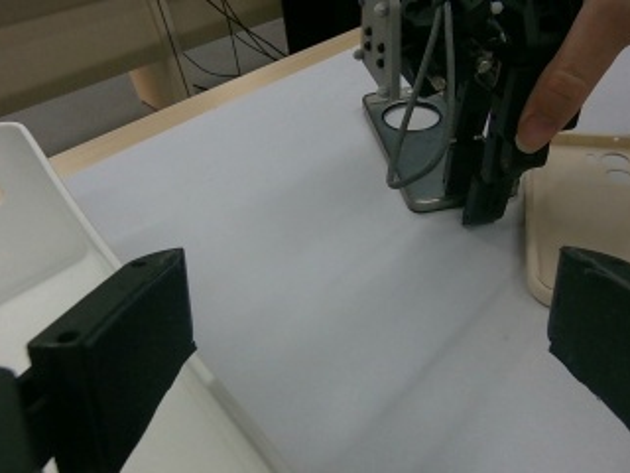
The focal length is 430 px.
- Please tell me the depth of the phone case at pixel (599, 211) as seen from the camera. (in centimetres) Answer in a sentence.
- From where the picture was taken, the phone case at pixel (599, 211) is about 26.9 centimetres away.
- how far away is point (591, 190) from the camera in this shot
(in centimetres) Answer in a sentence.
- Looking through the camera, point (591, 190) is about 28.6 centimetres away.
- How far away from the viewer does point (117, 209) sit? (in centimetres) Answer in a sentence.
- The range from the camera to point (117, 209) is 33.6 centimetres.
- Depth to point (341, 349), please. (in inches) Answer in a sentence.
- From the viewpoint of this photo, point (341, 349) is 8.7 inches away.
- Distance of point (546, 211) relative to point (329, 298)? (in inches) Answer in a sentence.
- In the real scene, point (329, 298) and point (546, 211) are separated by 6.2 inches, point to point.
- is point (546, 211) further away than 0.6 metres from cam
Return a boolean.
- False
